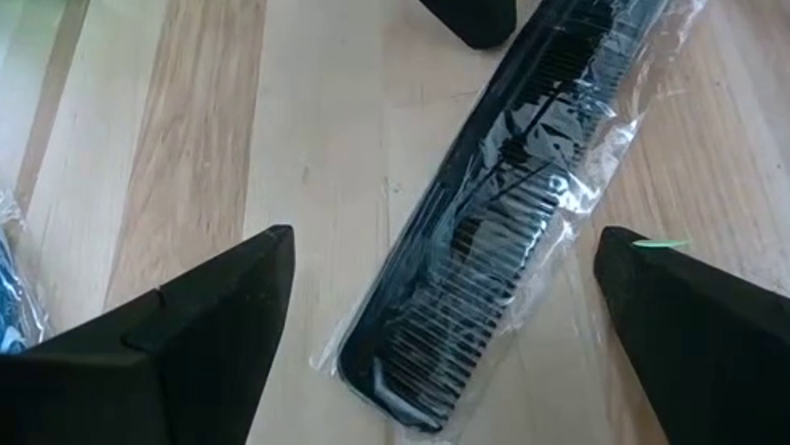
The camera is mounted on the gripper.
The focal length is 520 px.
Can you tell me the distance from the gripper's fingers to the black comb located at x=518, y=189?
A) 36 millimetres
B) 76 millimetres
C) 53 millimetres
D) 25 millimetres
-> D
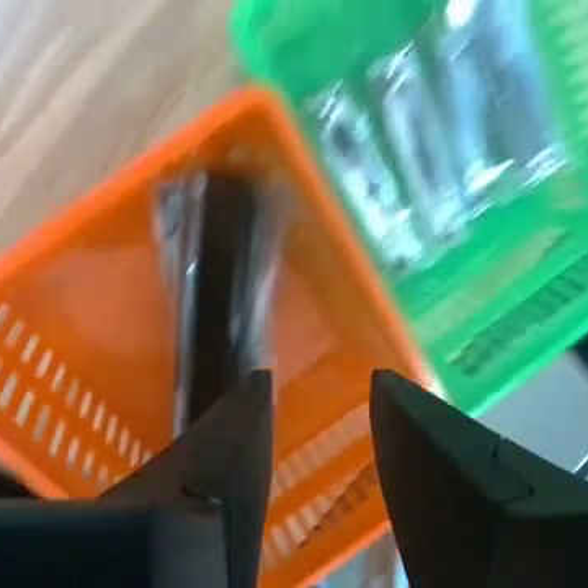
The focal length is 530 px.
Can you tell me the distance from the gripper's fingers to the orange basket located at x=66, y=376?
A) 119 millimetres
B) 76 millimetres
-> A
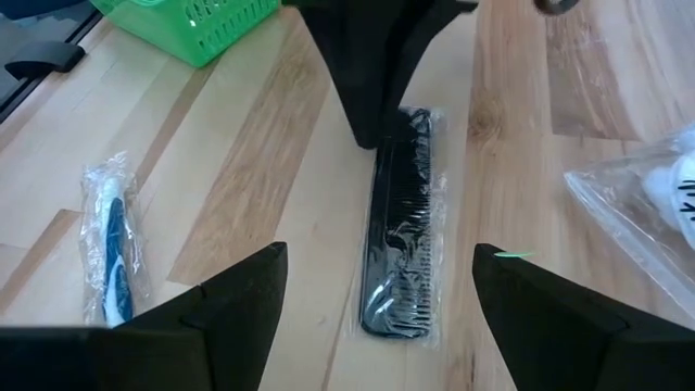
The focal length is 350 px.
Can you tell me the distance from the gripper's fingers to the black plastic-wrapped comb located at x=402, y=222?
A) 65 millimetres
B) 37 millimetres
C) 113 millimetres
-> A
